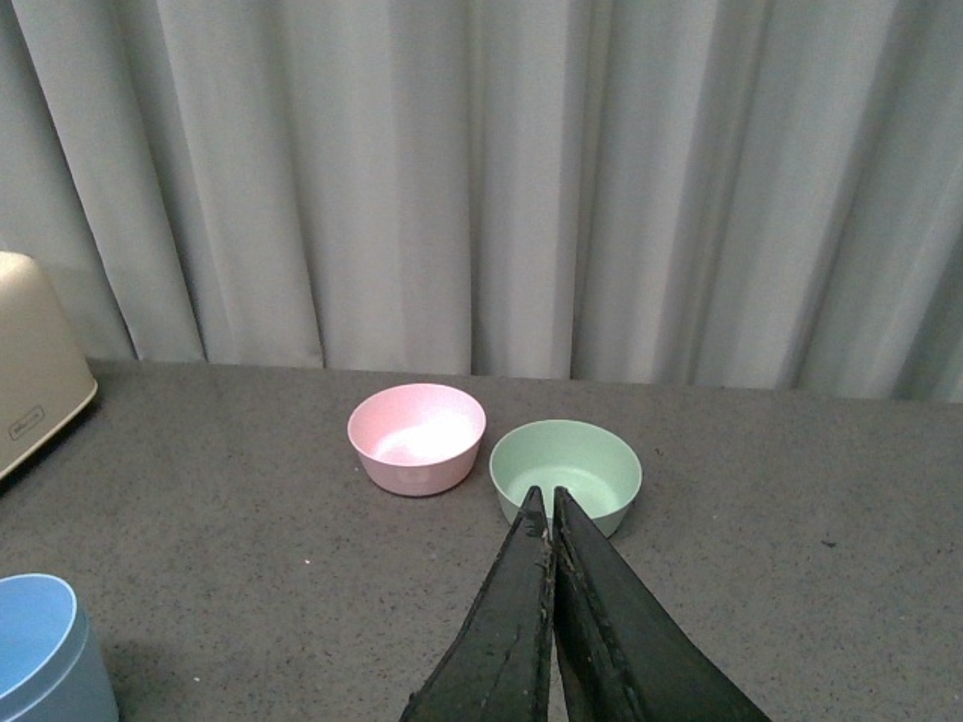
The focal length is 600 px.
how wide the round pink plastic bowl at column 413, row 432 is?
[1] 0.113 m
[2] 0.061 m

[1]

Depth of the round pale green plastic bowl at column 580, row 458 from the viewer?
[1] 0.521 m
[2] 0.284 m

[1]

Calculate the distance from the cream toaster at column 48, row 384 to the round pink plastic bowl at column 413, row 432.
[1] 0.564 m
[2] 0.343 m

[2]

